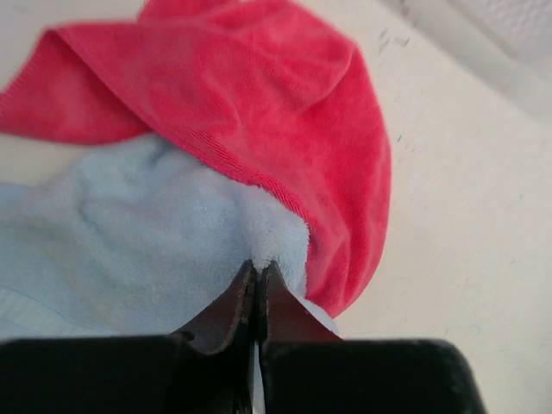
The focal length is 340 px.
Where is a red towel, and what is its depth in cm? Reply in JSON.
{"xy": [252, 85], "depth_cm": 22.3}
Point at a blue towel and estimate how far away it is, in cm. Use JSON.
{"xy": [122, 247], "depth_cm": 20.4}
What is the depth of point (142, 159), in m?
0.230
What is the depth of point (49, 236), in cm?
21.4
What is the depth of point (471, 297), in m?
0.344
